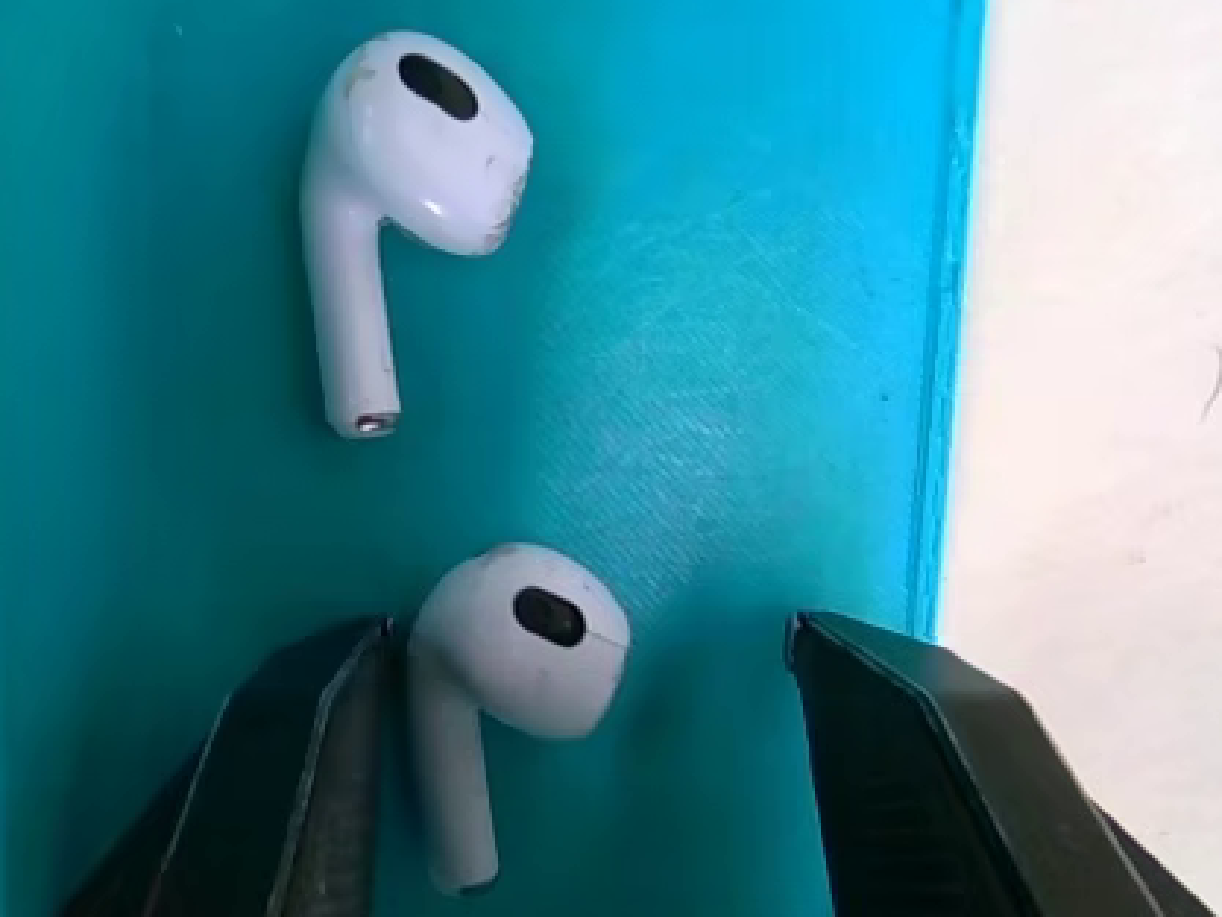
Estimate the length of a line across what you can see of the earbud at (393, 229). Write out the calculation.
Real span ≈ 3.0 cm
Edges: (329, 421), (454, 48)
Apparent span = √((454 - 329)² + (421 - 48)²) = 393 px
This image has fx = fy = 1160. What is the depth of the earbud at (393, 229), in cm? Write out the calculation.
Depth = focal length · real span / apparent span = 1160 · 3.0 / 393 = 8.9 cm
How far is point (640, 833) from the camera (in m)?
0.098
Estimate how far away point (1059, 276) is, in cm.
11.0
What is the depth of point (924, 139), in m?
0.103
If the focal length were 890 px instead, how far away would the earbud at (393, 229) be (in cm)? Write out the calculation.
Depth = focal length · real span / apparent span = 890 · 3.0 / 393 = 6.8 cm
